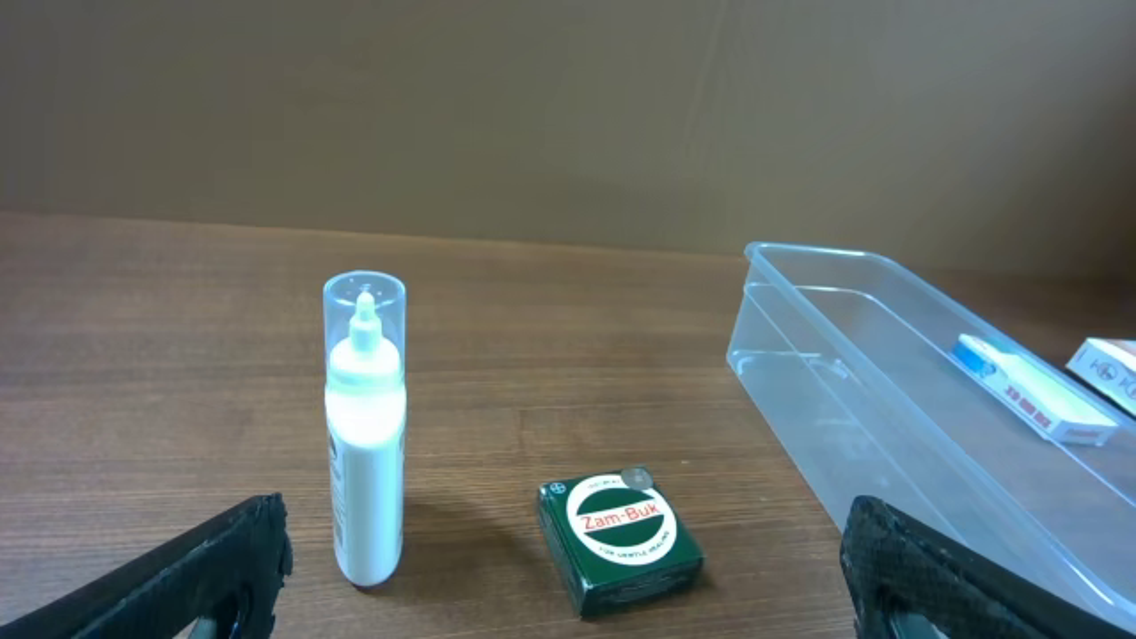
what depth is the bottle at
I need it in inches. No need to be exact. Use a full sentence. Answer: The bottle appears at a camera distance of 8 inches.
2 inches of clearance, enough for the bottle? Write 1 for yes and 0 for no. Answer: 1
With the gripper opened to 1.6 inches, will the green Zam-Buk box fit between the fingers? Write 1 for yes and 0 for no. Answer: 0
